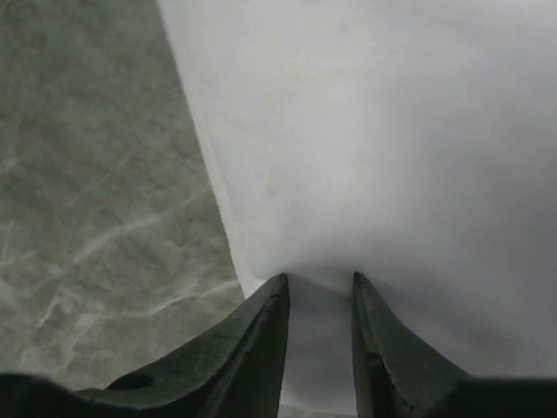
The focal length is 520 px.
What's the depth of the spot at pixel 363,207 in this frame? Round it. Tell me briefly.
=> Somewhere near 14 cm.
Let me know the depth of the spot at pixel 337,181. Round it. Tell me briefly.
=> Looks like 14 cm.
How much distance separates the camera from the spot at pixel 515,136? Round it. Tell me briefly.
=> Roughly 12 cm from the viewpoint.
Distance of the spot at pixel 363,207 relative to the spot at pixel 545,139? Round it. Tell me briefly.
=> roughly 5 cm
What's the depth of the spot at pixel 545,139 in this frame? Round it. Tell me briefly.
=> Close to 12 cm.
